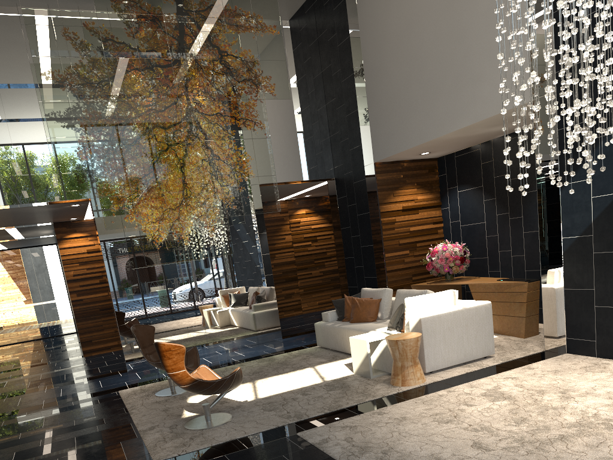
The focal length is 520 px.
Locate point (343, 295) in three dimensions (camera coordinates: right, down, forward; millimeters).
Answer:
(735, 1304, 10385)

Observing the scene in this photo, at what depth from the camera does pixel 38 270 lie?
52.6 feet

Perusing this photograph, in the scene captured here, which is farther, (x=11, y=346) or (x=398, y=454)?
(x=11, y=346)

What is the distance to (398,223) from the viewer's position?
359 inches

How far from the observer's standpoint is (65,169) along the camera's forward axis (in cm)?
742

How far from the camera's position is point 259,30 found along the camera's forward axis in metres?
8.83

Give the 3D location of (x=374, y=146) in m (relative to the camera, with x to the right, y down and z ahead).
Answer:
(1.10, -1.30, 8.96)

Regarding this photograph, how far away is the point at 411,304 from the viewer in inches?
230

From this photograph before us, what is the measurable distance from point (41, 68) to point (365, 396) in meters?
6.00

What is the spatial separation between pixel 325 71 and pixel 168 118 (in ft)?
11.0

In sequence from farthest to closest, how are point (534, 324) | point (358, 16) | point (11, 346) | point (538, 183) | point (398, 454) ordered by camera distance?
point (11, 346)
point (358, 16)
point (534, 324)
point (538, 183)
point (398, 454)

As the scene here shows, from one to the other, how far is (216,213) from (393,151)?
2.90 metres

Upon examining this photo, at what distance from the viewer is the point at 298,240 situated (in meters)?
13.0

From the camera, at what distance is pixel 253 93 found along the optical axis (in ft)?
28.5

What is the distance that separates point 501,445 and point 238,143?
6271 millimetres

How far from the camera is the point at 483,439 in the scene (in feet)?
11.8

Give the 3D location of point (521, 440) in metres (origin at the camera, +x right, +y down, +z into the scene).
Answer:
(1.56, 1.49, 3.50)

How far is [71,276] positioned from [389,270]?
6.55 m

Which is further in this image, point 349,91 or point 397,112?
point 349,91

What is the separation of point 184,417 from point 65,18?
18.3 feet

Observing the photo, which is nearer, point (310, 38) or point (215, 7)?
point (215, 7)

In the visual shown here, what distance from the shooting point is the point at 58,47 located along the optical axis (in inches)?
298

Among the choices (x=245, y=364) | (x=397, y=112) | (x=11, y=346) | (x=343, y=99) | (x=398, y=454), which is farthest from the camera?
(x=11, y=346)
